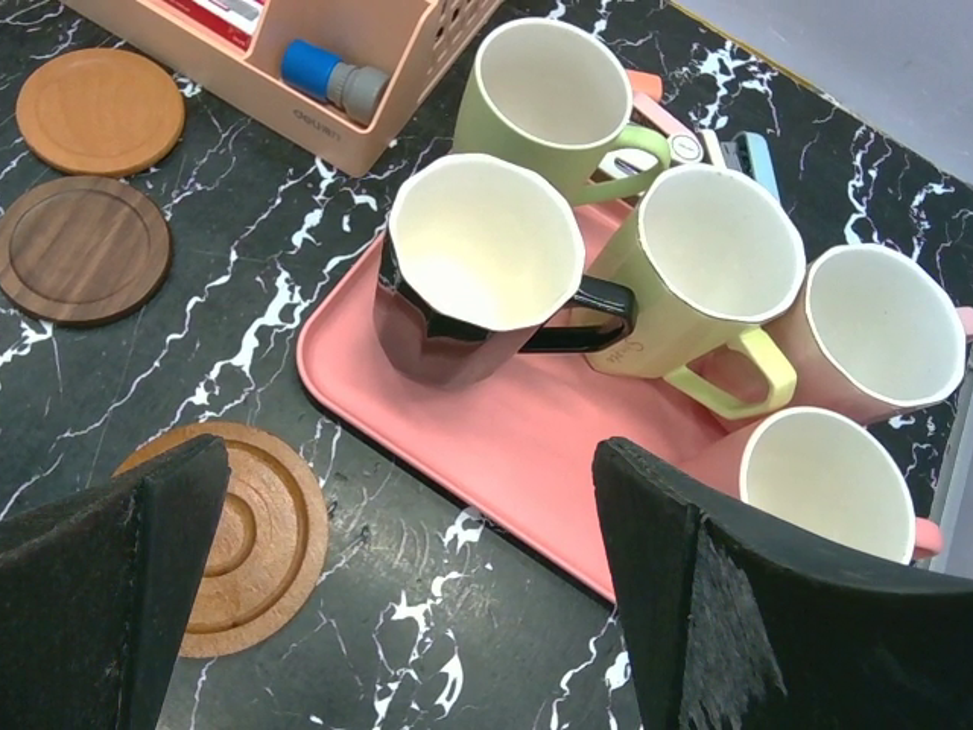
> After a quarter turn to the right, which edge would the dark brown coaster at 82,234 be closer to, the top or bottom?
top
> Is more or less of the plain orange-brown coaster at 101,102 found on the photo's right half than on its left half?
less
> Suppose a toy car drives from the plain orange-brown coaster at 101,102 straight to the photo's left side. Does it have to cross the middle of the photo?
no
